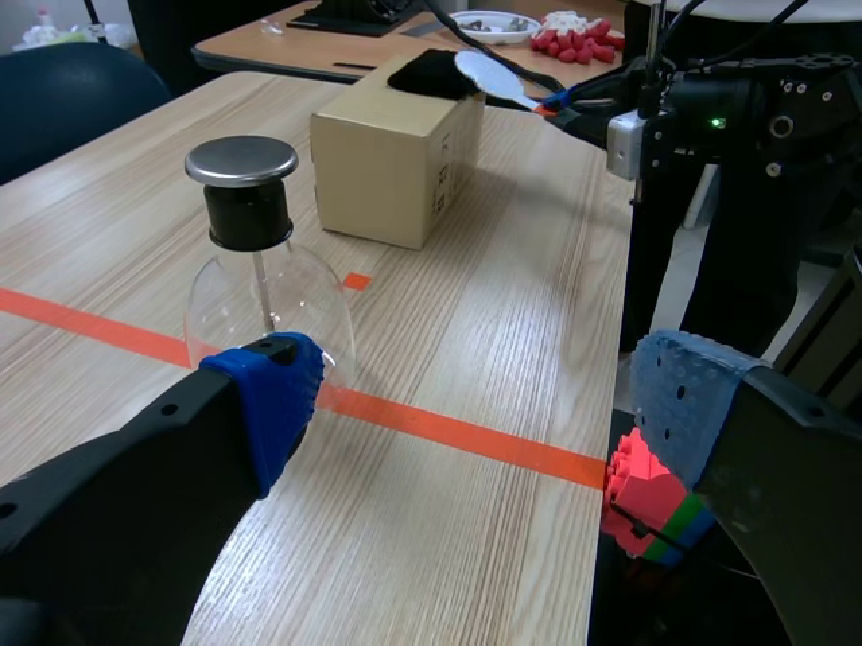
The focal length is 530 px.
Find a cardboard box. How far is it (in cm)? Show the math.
Position in the image: (393, 154)
Edge pixels: (343, 232), (418, 95)
Apparent span = √((418 - 343)² + (232 - 95)²) = 156 px
True span ≈ 13.1 cm
Distance = focal length × true span / apparent span = 530 × 13.1 / 156 = 44.5 cm
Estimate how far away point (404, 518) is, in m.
0.278
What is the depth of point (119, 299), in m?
0.400
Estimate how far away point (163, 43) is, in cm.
140.1
